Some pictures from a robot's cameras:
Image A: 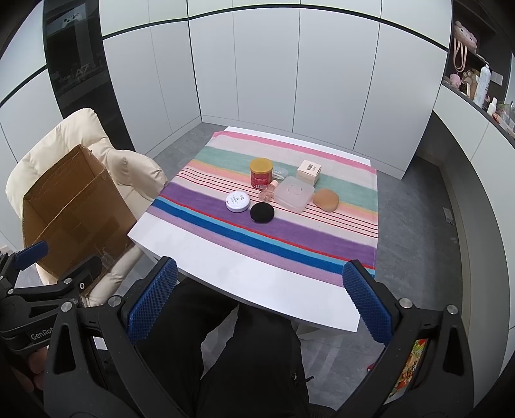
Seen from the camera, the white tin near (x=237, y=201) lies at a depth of 453 mm.
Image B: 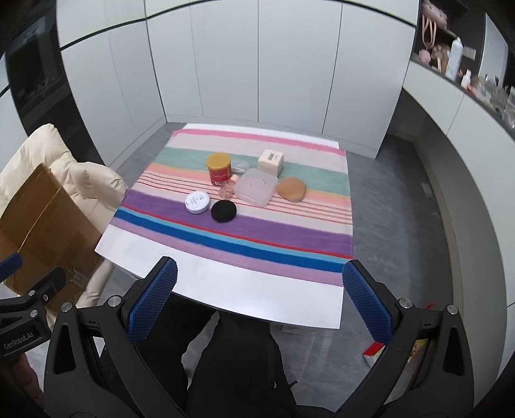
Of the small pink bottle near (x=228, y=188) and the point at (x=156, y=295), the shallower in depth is the point at (x=156, y=295).
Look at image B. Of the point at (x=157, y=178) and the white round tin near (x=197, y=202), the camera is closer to the white round tin near (x=197, y=202).
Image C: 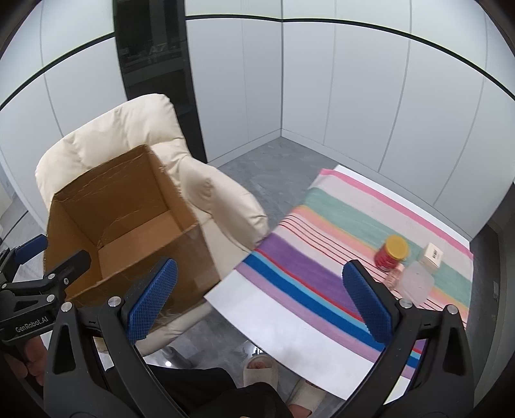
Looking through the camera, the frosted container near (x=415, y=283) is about 278 mm away.
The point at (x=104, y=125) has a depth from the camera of 425 mm.
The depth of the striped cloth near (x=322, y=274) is 347 mm.
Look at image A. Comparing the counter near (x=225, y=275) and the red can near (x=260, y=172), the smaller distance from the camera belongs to the counter.
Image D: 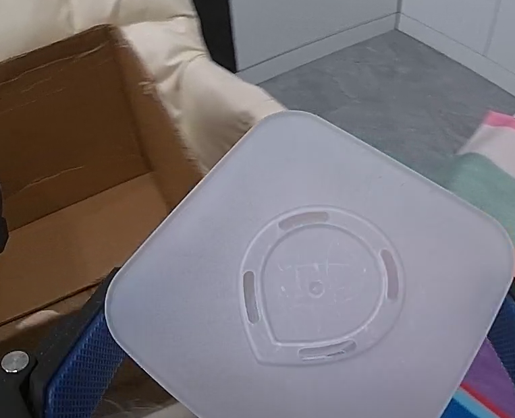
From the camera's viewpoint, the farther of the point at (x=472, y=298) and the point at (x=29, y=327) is the point at (x=29, y=327).
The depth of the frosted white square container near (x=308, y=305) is 92 mm.
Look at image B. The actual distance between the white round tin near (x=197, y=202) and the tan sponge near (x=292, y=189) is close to 211 mm.
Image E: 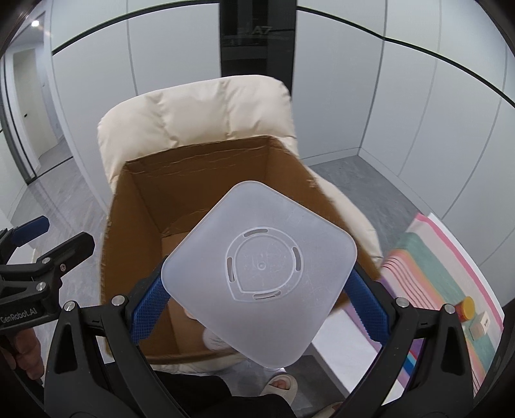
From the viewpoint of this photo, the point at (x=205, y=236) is 97 mm away.
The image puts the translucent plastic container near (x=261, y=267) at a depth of 90 mm.
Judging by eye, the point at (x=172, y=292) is 84 mm from the camera.
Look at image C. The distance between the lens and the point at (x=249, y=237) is 415 mm.
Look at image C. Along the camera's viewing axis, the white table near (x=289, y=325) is 283 mm out.
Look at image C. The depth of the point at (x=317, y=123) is 1342 mm.
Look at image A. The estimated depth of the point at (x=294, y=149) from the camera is 614 mm.
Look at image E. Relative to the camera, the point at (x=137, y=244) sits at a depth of 269 mm.
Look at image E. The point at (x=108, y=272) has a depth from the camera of 159 mm.
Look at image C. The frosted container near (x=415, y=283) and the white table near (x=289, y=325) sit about 265 mm from each other.
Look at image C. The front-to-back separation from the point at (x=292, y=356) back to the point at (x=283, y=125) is 1361 mm.
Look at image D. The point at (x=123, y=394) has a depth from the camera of 291 mm.
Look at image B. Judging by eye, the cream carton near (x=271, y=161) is 452 mm from the camera.
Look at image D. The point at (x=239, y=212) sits 102 mm from the camera.
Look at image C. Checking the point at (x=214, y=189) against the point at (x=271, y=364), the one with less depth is the point at (x=214, y=189).
